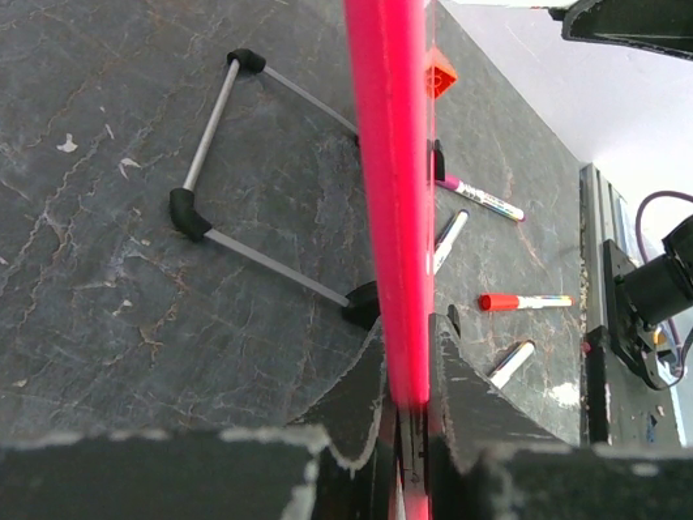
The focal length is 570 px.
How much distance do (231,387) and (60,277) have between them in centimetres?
7.6

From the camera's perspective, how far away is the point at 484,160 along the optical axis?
1.793 ft

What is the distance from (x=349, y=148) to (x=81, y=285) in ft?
0.707

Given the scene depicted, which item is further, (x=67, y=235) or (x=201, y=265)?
(x=201, y=265)

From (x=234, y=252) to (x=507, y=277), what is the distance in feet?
0.816

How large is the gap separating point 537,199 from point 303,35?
301 millimetres

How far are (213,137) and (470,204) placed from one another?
9.40 inches

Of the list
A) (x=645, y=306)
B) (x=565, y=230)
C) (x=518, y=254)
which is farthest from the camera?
(x=565, y=230)

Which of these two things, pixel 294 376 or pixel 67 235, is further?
pixel 294 376

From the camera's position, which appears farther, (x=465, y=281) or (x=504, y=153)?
(x=504, y=153)

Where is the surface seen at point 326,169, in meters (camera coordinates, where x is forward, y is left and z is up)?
(0.366, 0.011, 0.058)

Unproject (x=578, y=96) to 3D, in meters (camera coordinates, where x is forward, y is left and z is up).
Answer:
(0.762, -0.329, 0.233)

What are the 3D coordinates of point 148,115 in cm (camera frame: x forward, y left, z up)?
(29.3, 9.6, 7.1)

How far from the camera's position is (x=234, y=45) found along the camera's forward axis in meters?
0.371

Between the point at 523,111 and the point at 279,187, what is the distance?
503 mm

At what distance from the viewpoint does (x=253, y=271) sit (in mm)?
283

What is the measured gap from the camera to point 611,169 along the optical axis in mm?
819

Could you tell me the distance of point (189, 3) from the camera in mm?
363

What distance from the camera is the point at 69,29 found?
290 millimetres

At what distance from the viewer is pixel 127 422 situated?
210mm

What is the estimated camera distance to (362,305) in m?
0.311

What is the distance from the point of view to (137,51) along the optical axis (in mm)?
311

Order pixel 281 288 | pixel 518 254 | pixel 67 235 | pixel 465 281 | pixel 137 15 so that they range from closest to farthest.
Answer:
pixel 67 235
pixel 281 288
pixel 137 15
pixel 465 281
pixel 518 254
